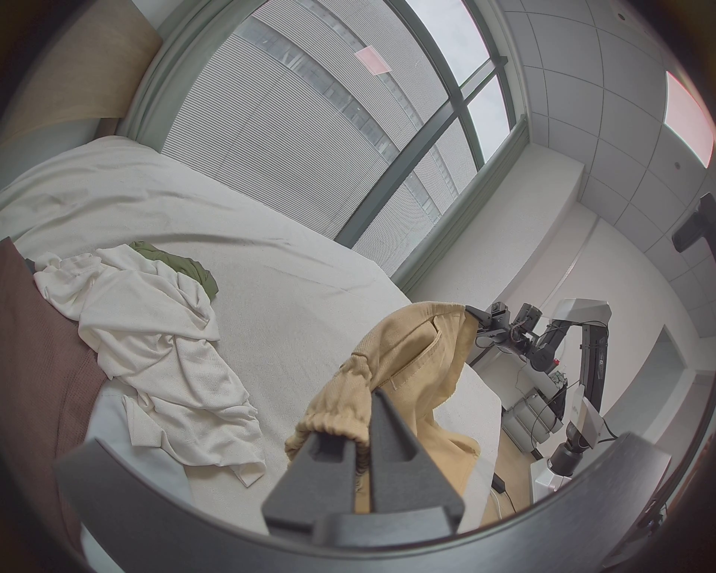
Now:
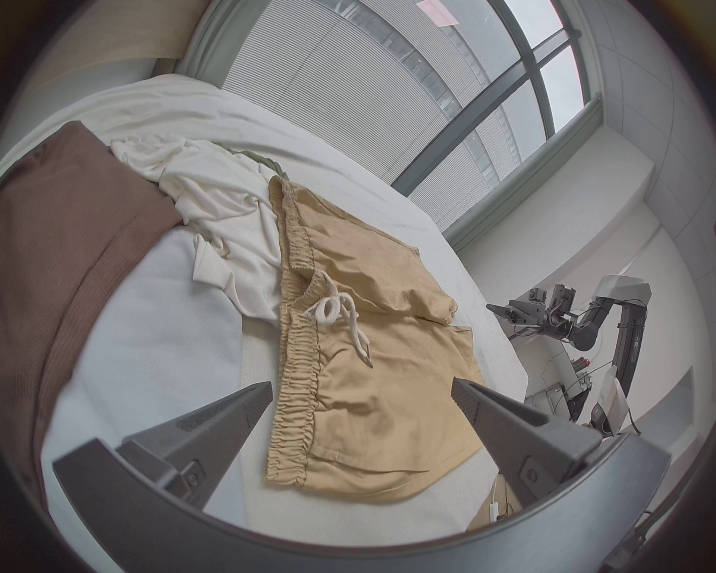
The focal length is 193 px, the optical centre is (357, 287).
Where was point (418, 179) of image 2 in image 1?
[363, 226]
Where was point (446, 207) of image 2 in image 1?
[392, 250]
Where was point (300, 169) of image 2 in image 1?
[231, 255]
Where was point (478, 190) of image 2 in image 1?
[420, 229]
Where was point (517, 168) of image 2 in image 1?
[454, 201]
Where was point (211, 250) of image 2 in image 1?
[139, 409]
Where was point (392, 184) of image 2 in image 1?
[336, 237]
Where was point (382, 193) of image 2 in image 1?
[323, 256]
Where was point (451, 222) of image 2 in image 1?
[398, 263]
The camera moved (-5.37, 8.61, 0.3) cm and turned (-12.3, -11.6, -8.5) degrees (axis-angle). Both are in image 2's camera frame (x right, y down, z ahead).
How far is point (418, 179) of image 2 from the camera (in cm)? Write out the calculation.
Same point in image 1: (363, 226)
Lens distortion: too large to triangulate
Depth by eye ~ 130.0 cm
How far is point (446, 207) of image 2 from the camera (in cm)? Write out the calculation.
Same point in image 1: (392, 250)
Lens distortion: too large to triangulate
Depth by eye ~ 159.1 cm
